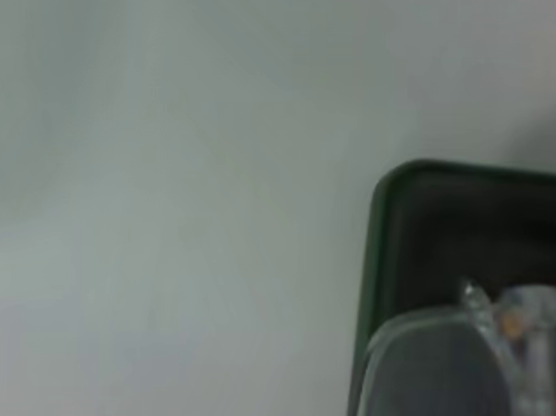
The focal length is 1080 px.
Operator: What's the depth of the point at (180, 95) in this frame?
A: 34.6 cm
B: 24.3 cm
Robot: B: 24.3 cm
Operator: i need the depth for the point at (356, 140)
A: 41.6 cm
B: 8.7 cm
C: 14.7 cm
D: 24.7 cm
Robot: D: 24.7 cm
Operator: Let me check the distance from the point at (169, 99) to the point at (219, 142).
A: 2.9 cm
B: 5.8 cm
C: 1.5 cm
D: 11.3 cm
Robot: C: 1.5 cm
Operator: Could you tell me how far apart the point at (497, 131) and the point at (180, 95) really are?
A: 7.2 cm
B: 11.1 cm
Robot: A: 7.2 cm
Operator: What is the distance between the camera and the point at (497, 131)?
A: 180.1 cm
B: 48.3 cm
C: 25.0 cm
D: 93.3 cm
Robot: C: 25.0 cm
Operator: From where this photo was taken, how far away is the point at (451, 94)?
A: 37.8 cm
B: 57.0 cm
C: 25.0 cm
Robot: C: 25.0 cm
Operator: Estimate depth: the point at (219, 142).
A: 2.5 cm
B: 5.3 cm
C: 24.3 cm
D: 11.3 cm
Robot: C: 24.3 cm
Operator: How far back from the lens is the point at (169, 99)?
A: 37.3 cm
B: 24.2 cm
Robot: B: 24.2 cm
